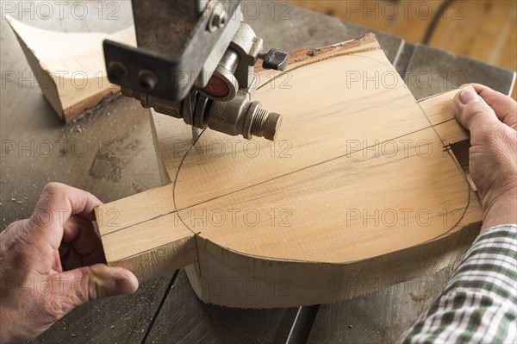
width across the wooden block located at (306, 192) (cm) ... 21
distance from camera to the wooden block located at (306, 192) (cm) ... 72
